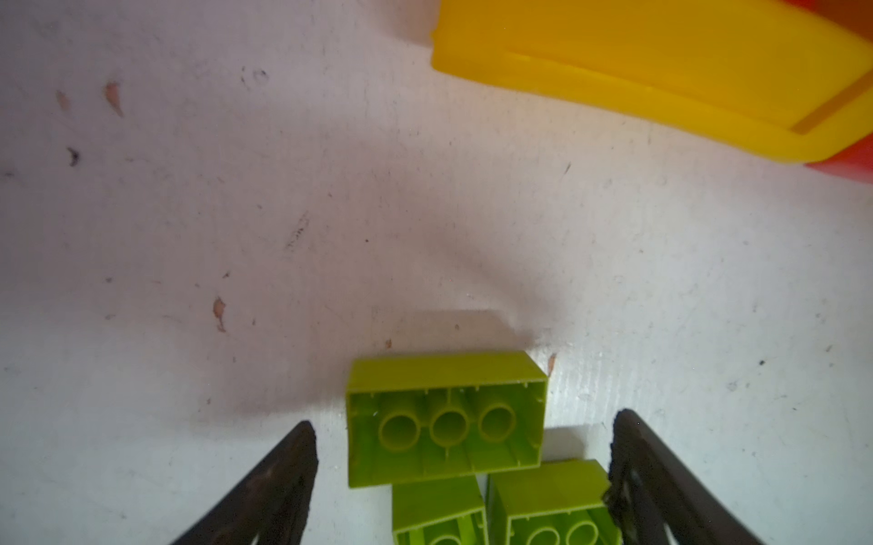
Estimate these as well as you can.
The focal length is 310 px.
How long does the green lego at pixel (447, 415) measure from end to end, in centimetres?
around 6.4 cm
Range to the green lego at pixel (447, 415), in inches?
Somewhere near 4.0 in.
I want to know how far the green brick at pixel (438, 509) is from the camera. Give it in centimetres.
The camera is 10.8 cm from the green brick at pixel (438, 509).
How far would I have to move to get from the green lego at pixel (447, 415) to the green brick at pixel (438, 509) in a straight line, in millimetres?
That's roughly 35 mm.
